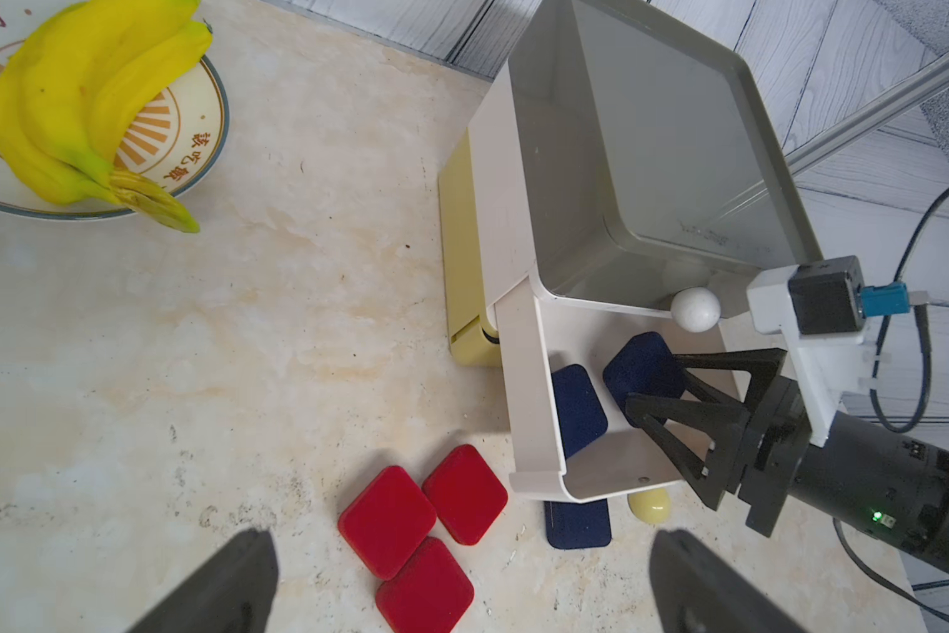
depth of the white knob: 26.7 centimetres
end effector lateral offset to the white knob: right: 15.6 centimetres
